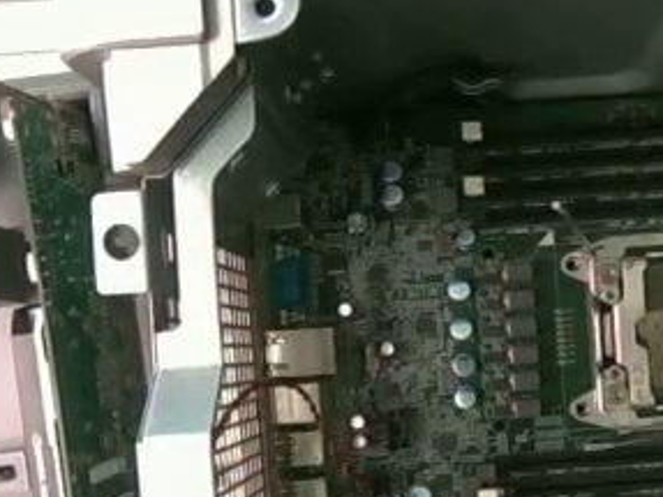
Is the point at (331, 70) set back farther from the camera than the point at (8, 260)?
nope
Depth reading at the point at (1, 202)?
39.5 centimeters, roughly.
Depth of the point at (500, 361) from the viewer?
34.4 centimeters from the camera.
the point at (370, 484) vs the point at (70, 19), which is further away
The point at (370, 484), I'd say.
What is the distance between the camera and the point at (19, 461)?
Somewhere near 36.0 centimeters.
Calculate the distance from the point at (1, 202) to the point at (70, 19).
Just about 18.8 centimeters.
